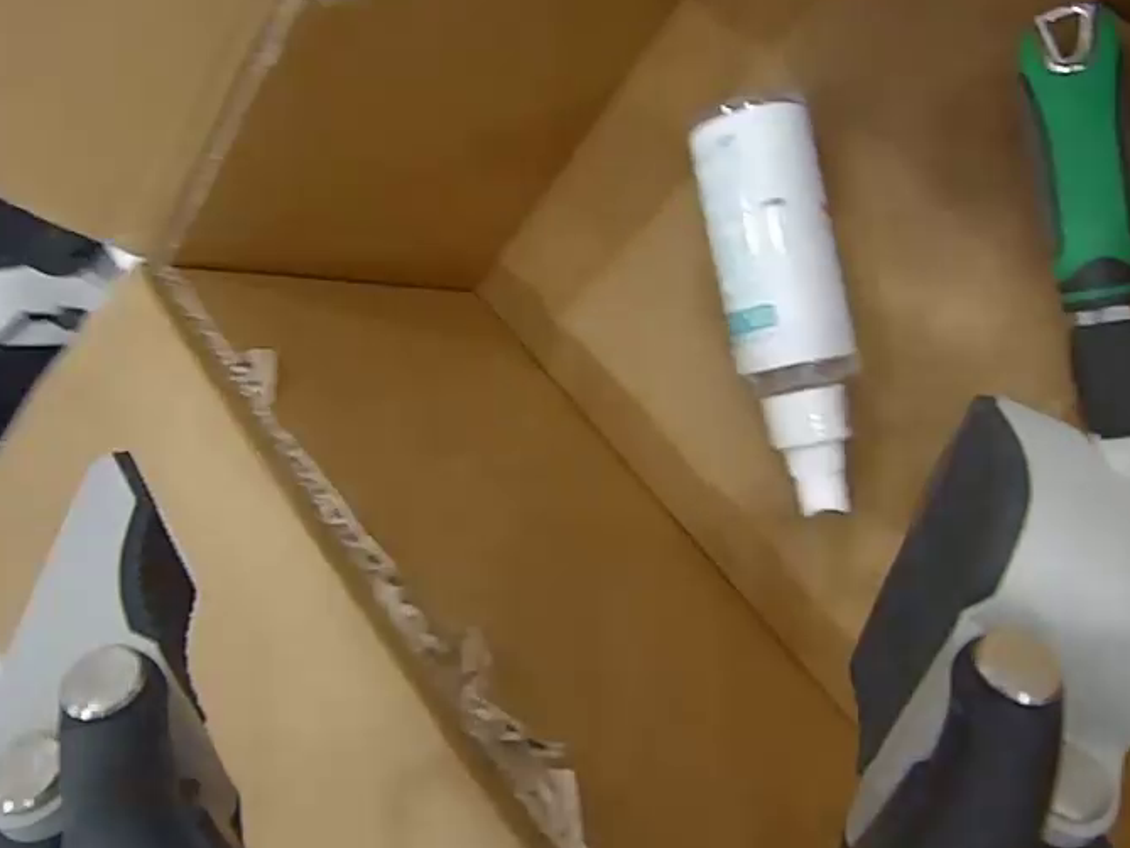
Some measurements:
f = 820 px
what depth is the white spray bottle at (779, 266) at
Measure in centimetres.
25.9 cm
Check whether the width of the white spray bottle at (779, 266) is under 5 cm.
Yes
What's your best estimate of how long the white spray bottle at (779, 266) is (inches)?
5.4 in
